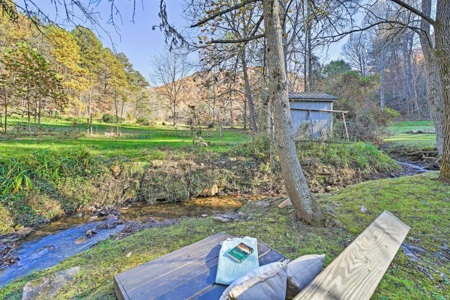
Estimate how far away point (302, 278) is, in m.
1.088
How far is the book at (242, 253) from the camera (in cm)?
145.7
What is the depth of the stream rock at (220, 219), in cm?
353.4
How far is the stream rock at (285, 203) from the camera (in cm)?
362.7
